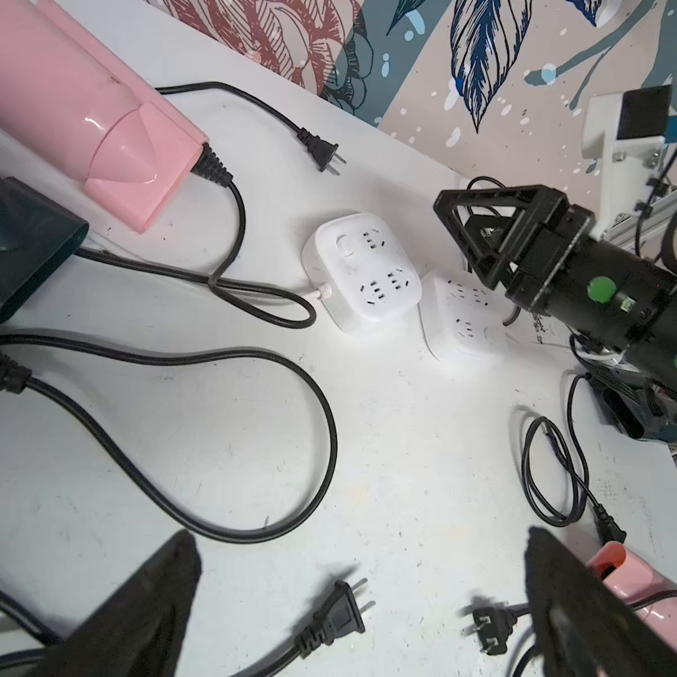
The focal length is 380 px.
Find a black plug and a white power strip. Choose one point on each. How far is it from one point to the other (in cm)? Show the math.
Black plug: pixel (607, 530), depth ≈ 41.6 cm
White power strip: pixel (355, 262), depth ≈ 32.9 cm
Difference in the image plane ≈ 37.9 cm
Depth difference = 41.6 − 32.9 = 8.7 cm
Total distance = √(difference in the image plane² + depth difference²) = √(37.9² + 8.7²) = 38.9 cm
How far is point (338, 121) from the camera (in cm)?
44.5
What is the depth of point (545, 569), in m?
0.09
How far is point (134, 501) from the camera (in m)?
0.21
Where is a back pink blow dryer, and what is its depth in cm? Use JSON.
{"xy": [9, 52], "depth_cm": 19.7}
